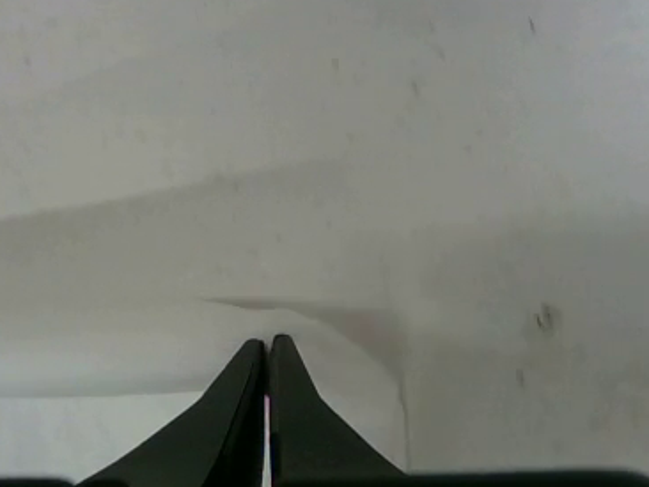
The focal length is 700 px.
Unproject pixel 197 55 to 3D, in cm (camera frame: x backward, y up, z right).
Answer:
(-23.8, 6.4, -4.3)

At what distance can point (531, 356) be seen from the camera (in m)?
0.198

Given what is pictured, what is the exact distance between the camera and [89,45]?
260mm

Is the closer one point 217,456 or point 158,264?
point 217,456

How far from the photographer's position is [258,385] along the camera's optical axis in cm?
12.3

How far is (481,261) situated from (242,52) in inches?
4.05

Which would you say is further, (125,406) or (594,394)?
(125,406)

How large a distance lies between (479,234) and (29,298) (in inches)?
7.66

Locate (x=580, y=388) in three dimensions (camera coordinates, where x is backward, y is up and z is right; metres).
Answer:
(-0.193, -0.040, 0.070)

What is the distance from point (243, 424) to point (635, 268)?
0.128 m

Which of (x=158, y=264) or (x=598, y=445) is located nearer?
(x=598, y=445)

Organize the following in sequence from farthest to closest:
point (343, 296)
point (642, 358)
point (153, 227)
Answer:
point (153, 227), point (343, 296), point (642, 358)

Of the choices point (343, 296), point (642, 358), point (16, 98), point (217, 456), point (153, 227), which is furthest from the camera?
point (16, 98)

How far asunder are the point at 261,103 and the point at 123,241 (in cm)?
8.0

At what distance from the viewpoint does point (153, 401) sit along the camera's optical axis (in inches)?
10.44

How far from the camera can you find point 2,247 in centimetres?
29.6

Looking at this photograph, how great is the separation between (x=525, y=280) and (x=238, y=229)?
9.6 cm

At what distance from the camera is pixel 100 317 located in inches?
10.70

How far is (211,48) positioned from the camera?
235 millimetres

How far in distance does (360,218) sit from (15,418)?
0.191 m

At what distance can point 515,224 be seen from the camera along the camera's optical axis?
0.196 metres

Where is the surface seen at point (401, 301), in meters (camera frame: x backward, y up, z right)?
(-0.214, -0.018, 0.023)

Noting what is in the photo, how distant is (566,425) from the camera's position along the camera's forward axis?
196 millimetres
